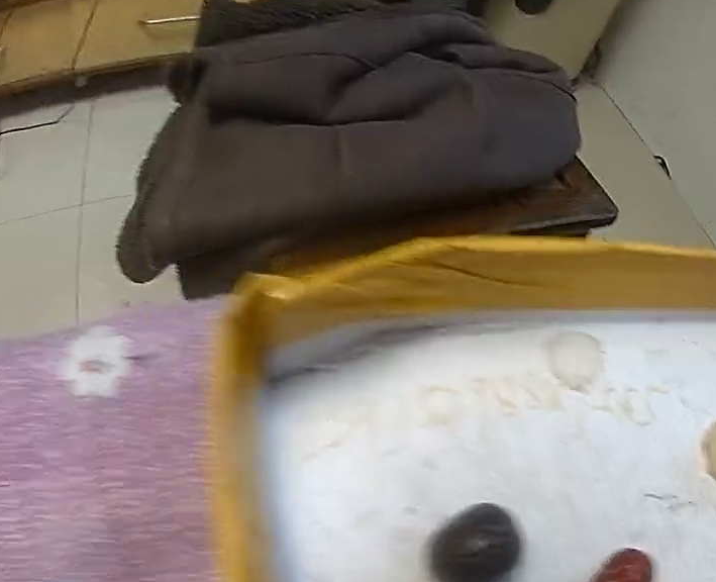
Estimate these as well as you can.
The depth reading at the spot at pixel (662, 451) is 185 millimetres.
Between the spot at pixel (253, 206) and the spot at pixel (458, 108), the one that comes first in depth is the spot at pixel (253, 206).
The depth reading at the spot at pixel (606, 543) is 163 millimetres.
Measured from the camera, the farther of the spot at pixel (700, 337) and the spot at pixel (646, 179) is the spot at pixel (646, 179).
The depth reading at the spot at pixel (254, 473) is 146 millimetres.
